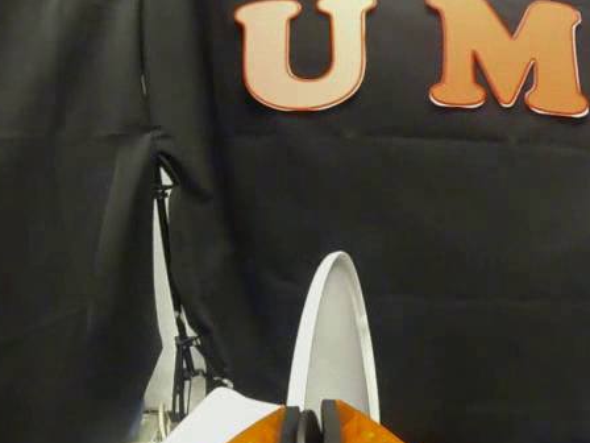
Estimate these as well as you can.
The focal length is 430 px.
the point at (264, 124) depth = 104.9 centimetres
the point at (271, 376) depth (from camera) = 134.2 centimetres
the point at (449, 433) range from camera = 113.3 centimetres
depth gap the point at (185, 344) vs the point at (160, 224) = 21.5 centimetres
spatial distance the point at (185, 344) to the point at (271, 376) = 35.8 centimetres
the point at (67, 73) range from camera = 82.0 centimetres
